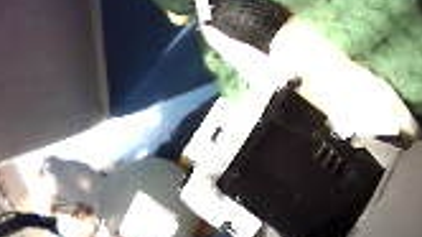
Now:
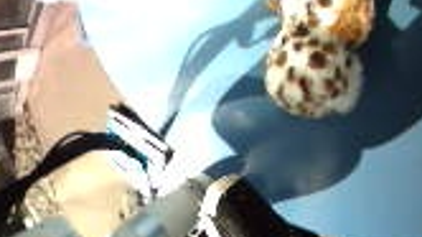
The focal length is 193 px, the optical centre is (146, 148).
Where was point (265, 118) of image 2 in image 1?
out of view
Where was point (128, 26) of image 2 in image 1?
hidden
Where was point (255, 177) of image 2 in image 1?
out of view
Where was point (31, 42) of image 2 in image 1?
out of view
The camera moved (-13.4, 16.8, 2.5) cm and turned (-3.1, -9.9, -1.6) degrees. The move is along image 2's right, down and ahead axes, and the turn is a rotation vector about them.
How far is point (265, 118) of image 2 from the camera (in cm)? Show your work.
Same point in image 1: out of view, so can't triangulate
Depth ≈ 21.6 cm
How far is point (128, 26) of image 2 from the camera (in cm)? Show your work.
Same point in image 1: hidden, so can't triangulate
Depth ≈ 30.6 cm
